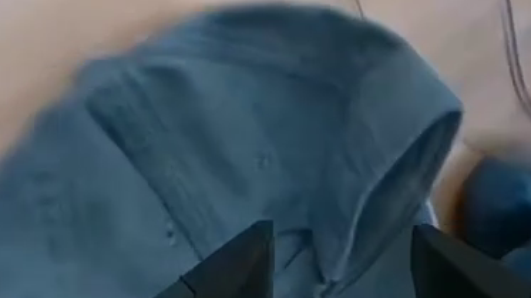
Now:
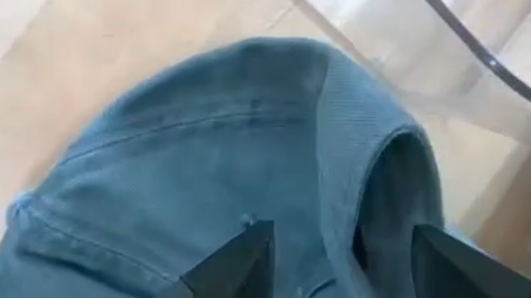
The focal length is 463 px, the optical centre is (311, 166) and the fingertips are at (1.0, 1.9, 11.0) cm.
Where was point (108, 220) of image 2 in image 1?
[165, 106]
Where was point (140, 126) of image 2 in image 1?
[221, 38]
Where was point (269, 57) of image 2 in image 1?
[340, 28]
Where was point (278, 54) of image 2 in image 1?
[350, 30]
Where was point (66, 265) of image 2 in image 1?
[111, 136]
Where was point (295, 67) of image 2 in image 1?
[354, 43]
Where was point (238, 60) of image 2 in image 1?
[314, 20]
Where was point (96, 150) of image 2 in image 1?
[183, 42]
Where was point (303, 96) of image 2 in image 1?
[348, 68]
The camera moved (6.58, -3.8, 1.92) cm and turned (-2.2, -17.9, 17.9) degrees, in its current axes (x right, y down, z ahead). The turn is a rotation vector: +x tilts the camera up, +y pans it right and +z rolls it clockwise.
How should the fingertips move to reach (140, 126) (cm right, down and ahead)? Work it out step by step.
In image 1: (221, 38)
Lens distortion: small
With the camera's turn undone = (221, 38) rotated by (2.2, 17.9, -17.9) degrees = (327, 33)
Shift in x = 327 - 140 = 187 px
Pixels from centre = 327 - 311 = 16 px
Depth = (focal length * move right - pixels from centre * move ahead) / shift = (463 * 6.58 - 16 * 1.92) / 187 = (3046.54 - 30.72) / 187 = 3015.82 / 187 = 16.1 cm
Right of the camera = (x - centre x) * depth / focal length = (140 - 311) * 16.1 / 463 = -5.9 cm
Down from the camera = (y - centre y) * depth / focal length = (126 - 166) * 16.1 / 463 = -1.4 cm
Offset = (right, down, depth) - fingertips = (-5.9, -1.4, 16.1) - (1.0, 1.9, 11.0) = (-6.9, -3.3, 5.1) cm
Would closing now pinch that exact spot? no
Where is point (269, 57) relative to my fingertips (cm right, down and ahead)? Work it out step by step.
In image 1: (340, 28)
Lens distortion: small
With the camera's turn undone = (340, 28) rotated by (2.2, 17.9, -17.9) degrees = (440, -26)
Shift in x = 440 - 269 = 171 px
Pixels from centre = 440 - 311 = 129 px
Depth = (focal length * move right - pixels from centre * move ahead) / shift = (463 * 6.58 - 129 * 1.92) / 171 = (3046.54 - 247.68) / 171 = 2798.86 / 171 = 16.4 cm
Right of the camera = (x - centre x) * depth / focal length = (269 - 311) * 16.4 / 463 = -1.5 cm
Down from the camera = (y - centre y) * depth / focal length = (57 - 166) * 16.4 / 463 = -3.9 cm
Offset = (right, down, depth) - fingertips = (-1.5, -3.9, 16.4) - (1.0, 1.9, 11.0) = (-2.5, -5.8, 5.4) cm
Would closing now pinch that exact spot? no
